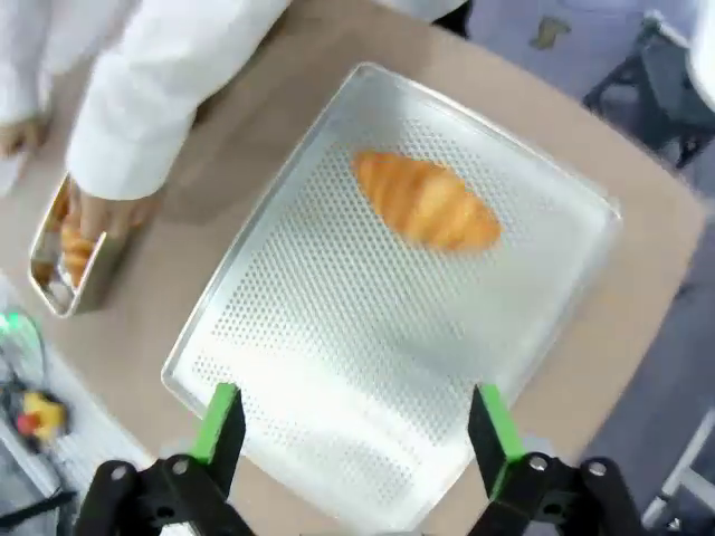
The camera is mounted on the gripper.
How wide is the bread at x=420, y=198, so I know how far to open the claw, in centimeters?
6.8
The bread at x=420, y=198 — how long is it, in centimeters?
13.2
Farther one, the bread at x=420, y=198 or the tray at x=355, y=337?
tray
